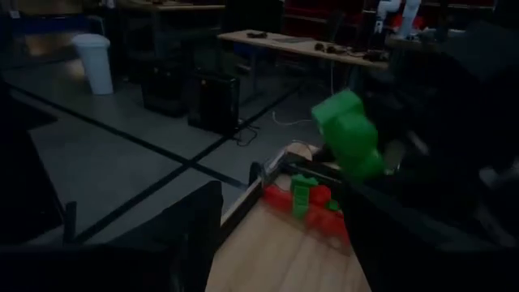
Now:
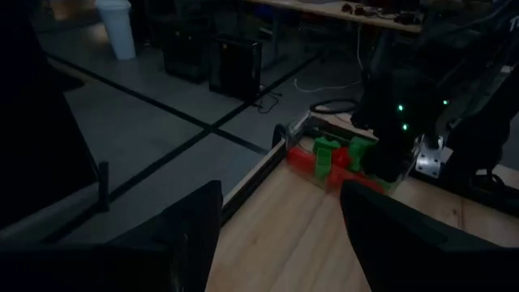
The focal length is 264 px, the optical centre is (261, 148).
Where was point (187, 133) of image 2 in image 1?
[164, 169]
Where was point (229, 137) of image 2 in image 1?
[207, 172]
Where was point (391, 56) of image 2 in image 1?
[363, 90]
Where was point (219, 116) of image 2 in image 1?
[198, 150]
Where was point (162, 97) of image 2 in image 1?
[139, 132]
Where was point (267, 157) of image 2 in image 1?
[244, 196]
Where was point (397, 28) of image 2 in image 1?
[366, 65]
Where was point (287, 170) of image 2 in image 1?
[264, 211]
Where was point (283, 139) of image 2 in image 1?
[259, 178]
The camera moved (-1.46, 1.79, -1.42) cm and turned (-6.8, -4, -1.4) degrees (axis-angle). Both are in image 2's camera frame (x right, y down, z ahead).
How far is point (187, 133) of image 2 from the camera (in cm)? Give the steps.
Same point in image 1: (164, 169)
Lens distortion: small
Corrected for the turn = (164, 169) rotated by (6.8, 4, 1.4) degrees = (185, 135)
Shift in x = 185 - 187 = -2 px, too small to triangulate
Depth ~ 211.4 cm
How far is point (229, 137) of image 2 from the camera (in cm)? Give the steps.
Same point in image 1: (207, 172)
Lens distortion: small
Corrected for the turn = (207, 172) rotated by (6.8, 4, 1.4) degrees = (226, 139)
Shift in x = 226 - 229 = -3 px, too small to triangulate
Depth ~ 210.6 cm
